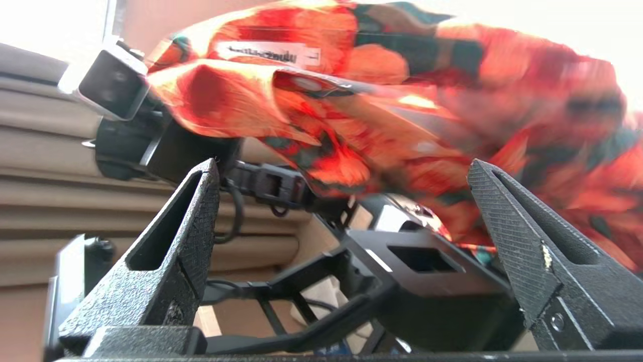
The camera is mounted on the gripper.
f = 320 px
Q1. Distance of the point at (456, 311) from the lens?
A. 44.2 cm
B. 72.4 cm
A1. A.

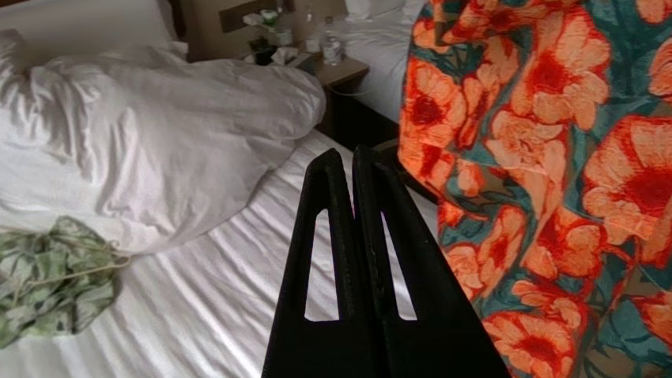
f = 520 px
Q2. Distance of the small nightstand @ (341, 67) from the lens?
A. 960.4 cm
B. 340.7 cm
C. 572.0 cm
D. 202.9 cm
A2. D.

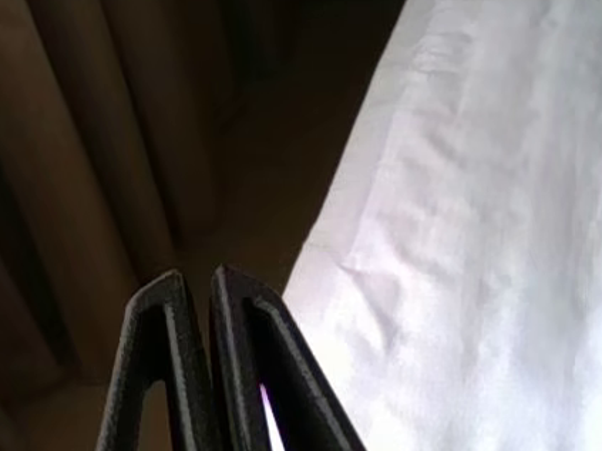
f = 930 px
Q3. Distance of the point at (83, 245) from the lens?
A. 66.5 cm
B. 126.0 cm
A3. B.

